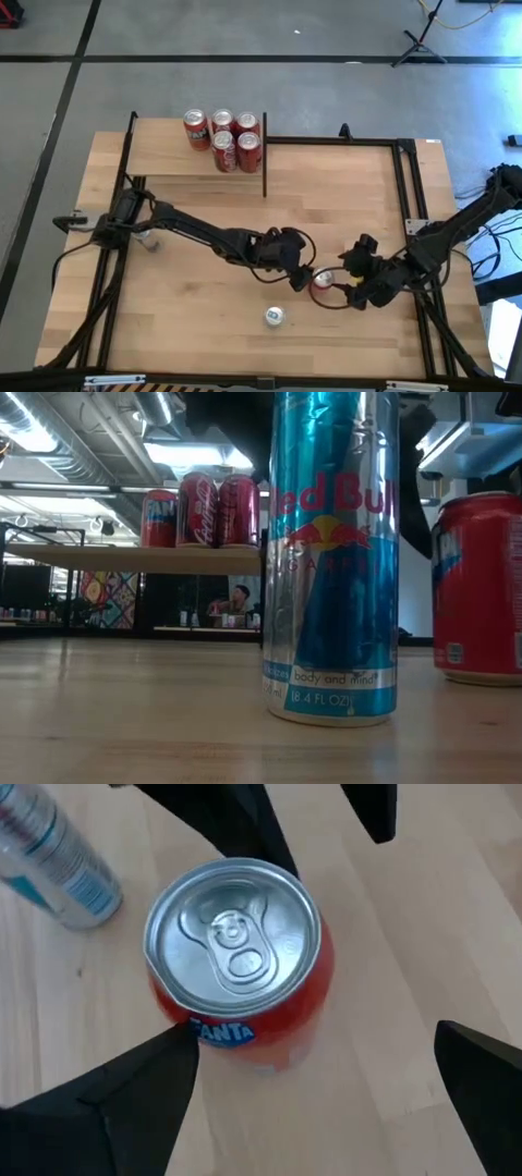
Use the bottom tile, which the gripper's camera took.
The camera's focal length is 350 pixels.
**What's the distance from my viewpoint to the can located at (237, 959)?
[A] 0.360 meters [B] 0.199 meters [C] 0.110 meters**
C

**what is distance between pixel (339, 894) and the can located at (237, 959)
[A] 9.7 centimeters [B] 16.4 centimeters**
B

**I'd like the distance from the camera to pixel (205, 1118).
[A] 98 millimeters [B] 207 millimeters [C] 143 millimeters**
B

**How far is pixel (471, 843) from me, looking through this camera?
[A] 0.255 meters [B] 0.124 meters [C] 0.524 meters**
A

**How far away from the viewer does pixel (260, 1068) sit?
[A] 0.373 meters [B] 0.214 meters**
B

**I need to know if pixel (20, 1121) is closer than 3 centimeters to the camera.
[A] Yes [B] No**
B

